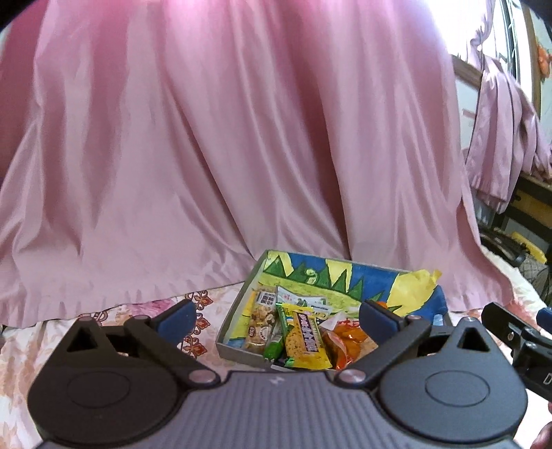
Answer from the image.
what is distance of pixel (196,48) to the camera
approximately 316 mm
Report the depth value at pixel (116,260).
approximately 432 mm
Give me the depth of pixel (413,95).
approximately 426 mm
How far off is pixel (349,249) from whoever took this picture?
approximately 542 mm
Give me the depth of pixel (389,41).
approximately 366 mm
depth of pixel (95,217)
approximately 422 mm
